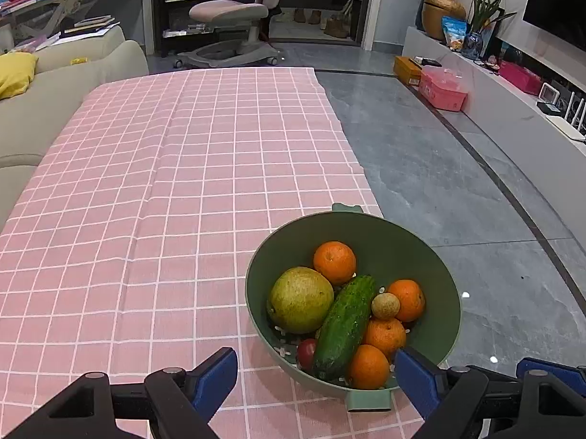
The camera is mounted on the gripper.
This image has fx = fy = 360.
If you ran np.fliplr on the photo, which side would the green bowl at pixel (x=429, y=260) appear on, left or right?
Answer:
left
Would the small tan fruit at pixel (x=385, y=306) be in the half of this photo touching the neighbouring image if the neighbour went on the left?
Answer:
no
